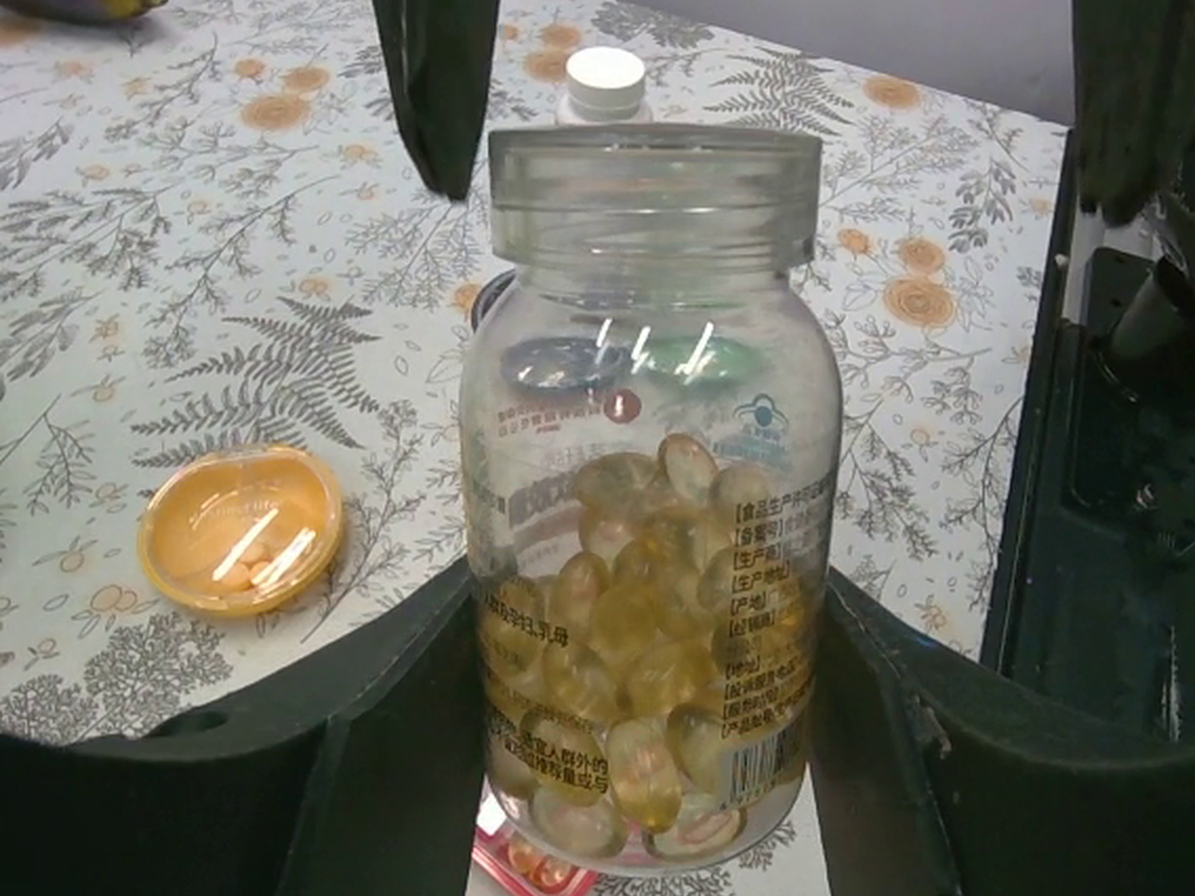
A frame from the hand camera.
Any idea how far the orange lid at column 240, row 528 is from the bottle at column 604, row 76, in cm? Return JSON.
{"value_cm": 26.4}

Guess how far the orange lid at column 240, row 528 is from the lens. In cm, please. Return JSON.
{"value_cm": 32.5}

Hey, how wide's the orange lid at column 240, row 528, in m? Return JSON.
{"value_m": 0.075}

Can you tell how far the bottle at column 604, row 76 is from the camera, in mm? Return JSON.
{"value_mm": 395}

